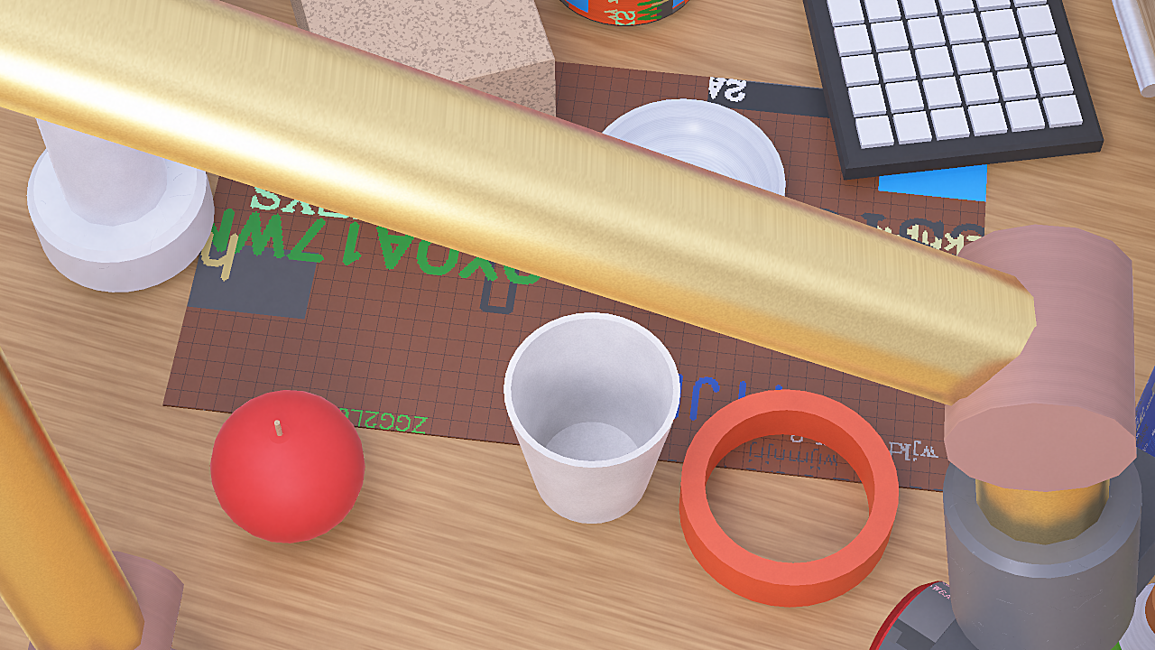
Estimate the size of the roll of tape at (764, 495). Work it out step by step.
Physical span ~ 9.6 cm
Edge pixels: (680, 488), (896, 508)
Apparent span = sqrt((896 - 680)**2 + (508 - 488)**2) = 217 px
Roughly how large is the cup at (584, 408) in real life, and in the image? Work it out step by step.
Physical span ~ 9.3 cm
Edge pixels: (546, 504), (621, 317)
Apparent span = sqrt((621 - 546)**2 + (504 - 317)**2) = 201 px
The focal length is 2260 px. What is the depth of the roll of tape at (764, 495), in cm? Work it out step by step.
Distance = focal length * physical span / apparent span = 2260 * 9.6 / 217 = 100.0 cm
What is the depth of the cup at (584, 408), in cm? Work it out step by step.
Distance = focal length * physical span / apparent span = 2260 * 9.3 / 201 = 104.6 cm
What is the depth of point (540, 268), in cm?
58.3
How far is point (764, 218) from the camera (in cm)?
59.6
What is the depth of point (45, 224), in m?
1.07
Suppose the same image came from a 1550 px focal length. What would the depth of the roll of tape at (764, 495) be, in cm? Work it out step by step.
Distance = focal length * physical span / apparent span = 1550 * 9.6 / 217 = 68.6 cm
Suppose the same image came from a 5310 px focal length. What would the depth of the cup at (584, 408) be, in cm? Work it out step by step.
Distance = focal length * physical span / apparent span = 5310 * 9.3 / 201 = 245.7 cm
